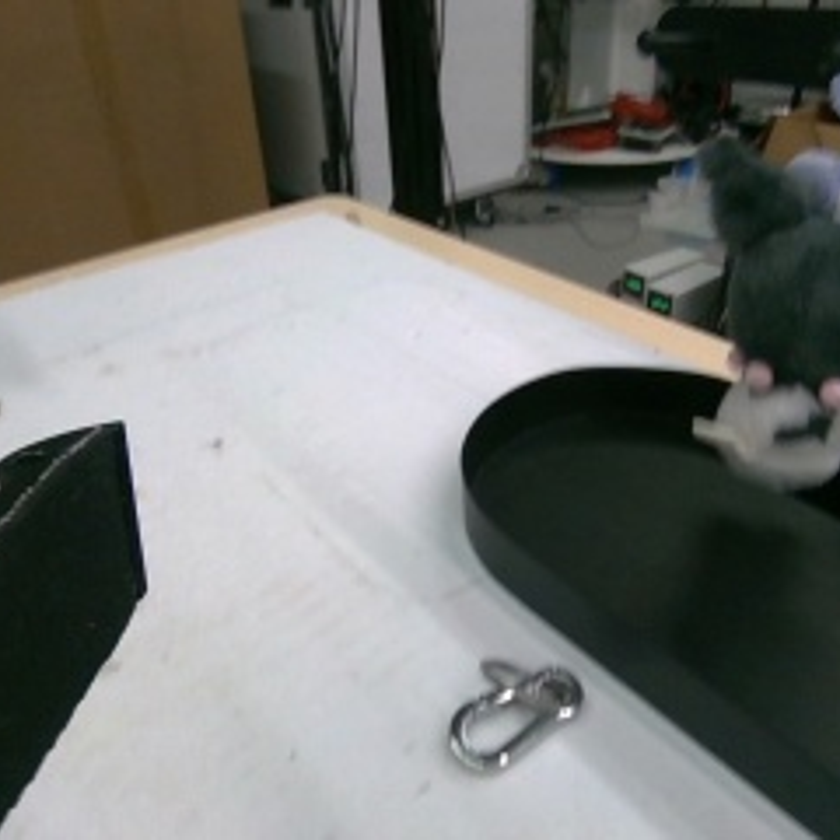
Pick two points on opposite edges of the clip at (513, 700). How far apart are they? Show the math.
Real span ≈ 4.4 cm
Edge pixels: (453, 746), (557, 669)
Apparent span = √((557 - 453)² + (746 - 669)²) = 129 px
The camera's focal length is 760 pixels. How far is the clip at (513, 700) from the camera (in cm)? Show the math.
Distance = focal length × real span / apparent span = 760 × 4.4 / 129 = 25.9 cm
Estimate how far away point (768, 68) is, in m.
0.262
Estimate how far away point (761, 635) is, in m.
0.274
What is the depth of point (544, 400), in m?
0.382
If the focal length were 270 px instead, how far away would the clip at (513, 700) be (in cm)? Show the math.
Distance = focal length × real span / apparent span = 270 × 4.4 / 129 = 9.2 cm
